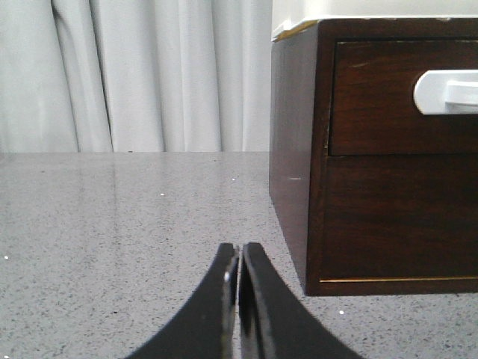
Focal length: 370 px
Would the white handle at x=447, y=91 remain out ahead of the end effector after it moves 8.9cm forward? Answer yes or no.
Yes.
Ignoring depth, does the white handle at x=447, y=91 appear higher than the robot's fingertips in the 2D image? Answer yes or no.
Yes.
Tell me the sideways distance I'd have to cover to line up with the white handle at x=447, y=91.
Around 14.6cm right.
